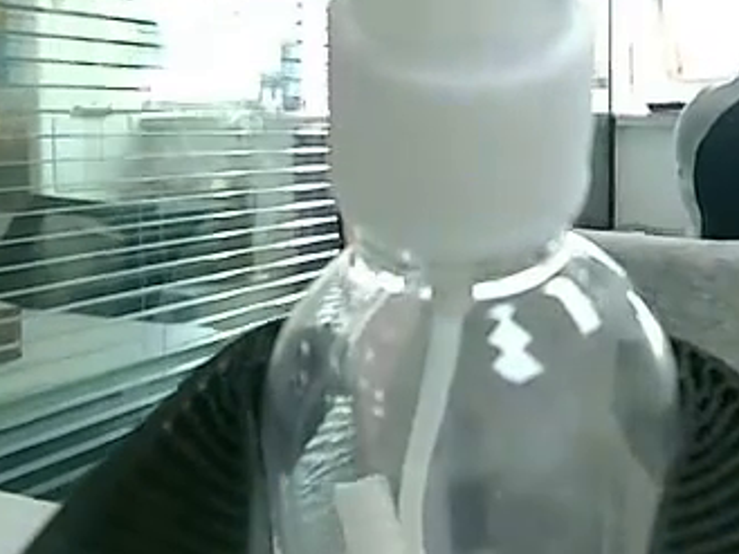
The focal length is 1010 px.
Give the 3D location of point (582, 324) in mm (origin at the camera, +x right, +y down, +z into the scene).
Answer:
(21, 5, 101)

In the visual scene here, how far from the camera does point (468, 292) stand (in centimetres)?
9.9

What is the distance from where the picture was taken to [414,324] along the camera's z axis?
10.2cm

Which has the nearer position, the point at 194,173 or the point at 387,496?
the point at 387,496

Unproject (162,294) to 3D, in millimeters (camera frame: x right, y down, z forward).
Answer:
(-245, 20, 1257)

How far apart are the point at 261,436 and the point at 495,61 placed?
5.2 cm

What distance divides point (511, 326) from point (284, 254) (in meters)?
1.335

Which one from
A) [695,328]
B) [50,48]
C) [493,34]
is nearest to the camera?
[493,34]

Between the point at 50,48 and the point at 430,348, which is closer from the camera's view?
the point at 430,348

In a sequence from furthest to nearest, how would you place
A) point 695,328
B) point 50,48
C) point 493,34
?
1. point 50,48
2. point 695,328
3. point 493,34

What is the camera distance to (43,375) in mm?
1125

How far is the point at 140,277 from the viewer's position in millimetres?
1225

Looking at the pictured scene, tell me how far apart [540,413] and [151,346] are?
1.186 m

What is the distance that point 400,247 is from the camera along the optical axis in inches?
3.90

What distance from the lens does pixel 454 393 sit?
101 mm

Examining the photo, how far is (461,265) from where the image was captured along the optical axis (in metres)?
0.098

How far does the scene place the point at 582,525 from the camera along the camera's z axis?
0.343 ft

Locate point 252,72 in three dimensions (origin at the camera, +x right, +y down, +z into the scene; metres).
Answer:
(-0.157, -0.274, 1.363)

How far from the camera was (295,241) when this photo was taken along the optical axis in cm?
144.9

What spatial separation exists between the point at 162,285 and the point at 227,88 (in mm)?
270

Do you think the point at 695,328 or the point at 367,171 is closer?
the point at 367,171

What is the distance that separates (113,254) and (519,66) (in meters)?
1.146
